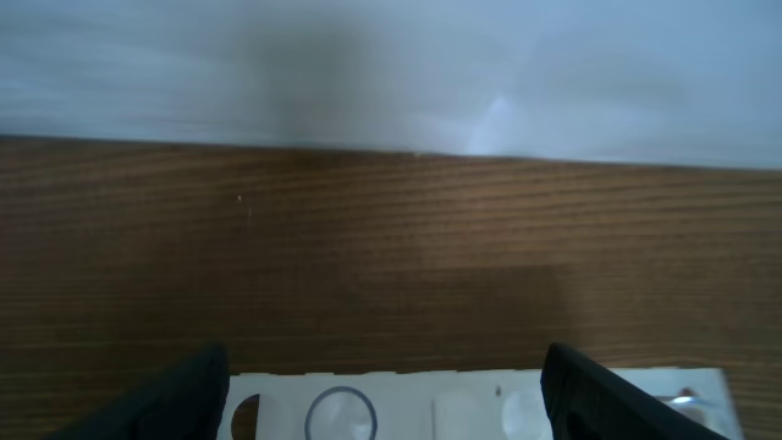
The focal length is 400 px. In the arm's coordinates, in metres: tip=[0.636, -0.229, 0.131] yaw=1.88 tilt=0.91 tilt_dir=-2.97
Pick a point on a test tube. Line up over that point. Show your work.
Test tube: pixel (340, 413)
Where the gripper would land: (355, 386)
Error right in the picture ≈ -0.006 m
Error up in the picture ≈ -0.014 m
Picture right, in the arm's axes = (cos(yaw), sin(yaw)) = (cos(1.88), sin(1.88)) = (-0.304, 0.953)
Picture up, in the arm's axes = (-sin(yaw), cos(yaw)) = (-0.953, -0.304)
Move = error right × picture right + error up × picture up = -0.006 × (-0.304, 0.953) + (-0.014) × (-0.953, -0.304) = (0.015, -0.001) m
Target = tip + move = (0.636, -0.229) + (0.015, -0.001) = (0.651, -0.230) m
Distance to move = √(0.015² + (-0.001)²) = 0.015 m
Lined up before moving (within 0.02 m)? 0.015 < 0.02, so yes
